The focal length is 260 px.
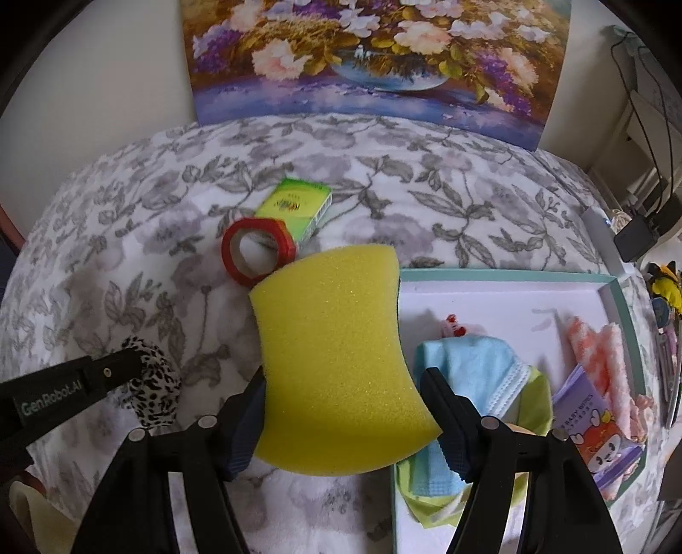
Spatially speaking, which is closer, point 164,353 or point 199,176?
point 164,353

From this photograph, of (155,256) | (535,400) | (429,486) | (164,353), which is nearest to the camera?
(429,486)

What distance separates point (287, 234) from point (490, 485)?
0.180 meters

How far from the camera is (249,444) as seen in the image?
0.255 ft

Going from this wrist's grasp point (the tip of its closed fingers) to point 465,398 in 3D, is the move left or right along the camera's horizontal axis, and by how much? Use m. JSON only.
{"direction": "right", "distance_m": 0.043}

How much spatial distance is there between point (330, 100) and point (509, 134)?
0.990 ft

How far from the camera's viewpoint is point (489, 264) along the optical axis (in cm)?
21.1

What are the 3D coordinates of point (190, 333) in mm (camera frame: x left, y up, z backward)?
(119, -26, -175)

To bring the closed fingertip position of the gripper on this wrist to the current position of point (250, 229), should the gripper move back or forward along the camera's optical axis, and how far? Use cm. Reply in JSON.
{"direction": "forward", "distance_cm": 4.9}

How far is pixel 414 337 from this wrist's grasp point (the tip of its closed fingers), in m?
0.067

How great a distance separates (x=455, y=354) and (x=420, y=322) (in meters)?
0.062

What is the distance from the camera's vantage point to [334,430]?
86 mm

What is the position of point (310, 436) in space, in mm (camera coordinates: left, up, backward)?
(13, -50, -87)

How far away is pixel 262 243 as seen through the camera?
211mm

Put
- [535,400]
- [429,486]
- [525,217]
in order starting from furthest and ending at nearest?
[525,217] > [535,400] > [429,486]

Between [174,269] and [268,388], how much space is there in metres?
0.170

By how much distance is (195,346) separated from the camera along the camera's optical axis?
17.1 centimetres

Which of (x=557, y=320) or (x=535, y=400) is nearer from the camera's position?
(x=535, y=400)

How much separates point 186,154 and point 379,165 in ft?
0.901

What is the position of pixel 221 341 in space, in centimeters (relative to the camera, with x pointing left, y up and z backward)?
(9.0, -3.0, -17.4)

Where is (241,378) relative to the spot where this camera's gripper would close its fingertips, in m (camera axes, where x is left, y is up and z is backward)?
(0.072, -0.017, -0.034)

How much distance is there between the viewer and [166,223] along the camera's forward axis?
213 millimetres

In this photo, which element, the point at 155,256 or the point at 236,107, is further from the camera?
the point at 236,107

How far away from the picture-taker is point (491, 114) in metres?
0.293

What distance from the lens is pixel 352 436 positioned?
0.276 feet

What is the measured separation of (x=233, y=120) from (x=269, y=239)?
287 mm

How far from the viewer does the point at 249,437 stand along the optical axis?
0.079 m
